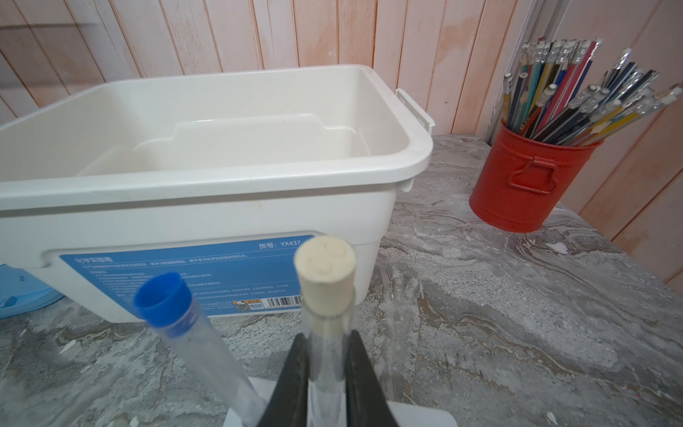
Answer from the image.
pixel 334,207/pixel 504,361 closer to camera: pixel 334,207
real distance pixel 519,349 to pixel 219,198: 277 millimetres
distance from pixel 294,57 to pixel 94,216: 403 millimetres
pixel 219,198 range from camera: 133 millimetres
